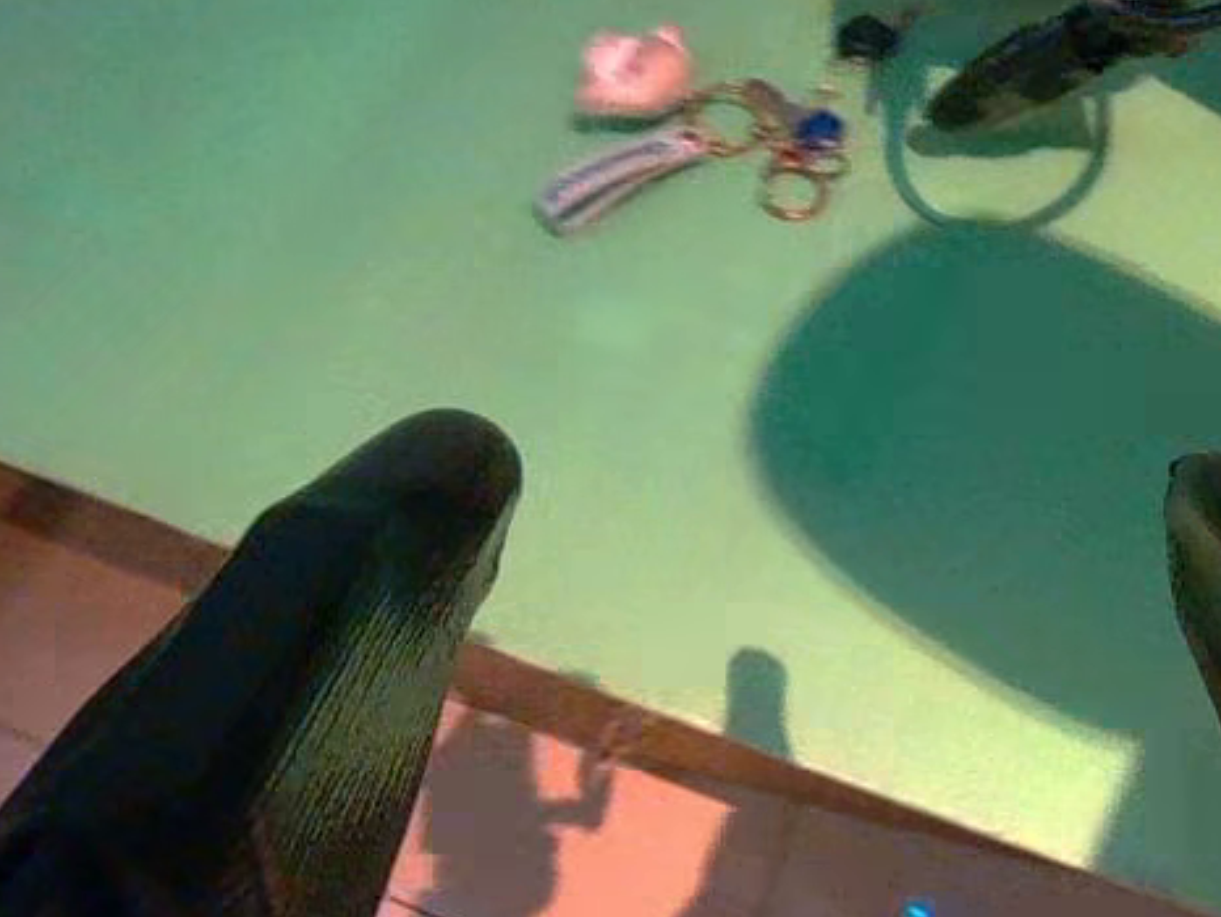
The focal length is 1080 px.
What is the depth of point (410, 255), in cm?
36.5
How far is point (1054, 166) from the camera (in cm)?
37.9
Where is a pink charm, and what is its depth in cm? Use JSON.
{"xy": [627, 64], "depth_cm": 37.9}
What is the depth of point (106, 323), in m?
0.356
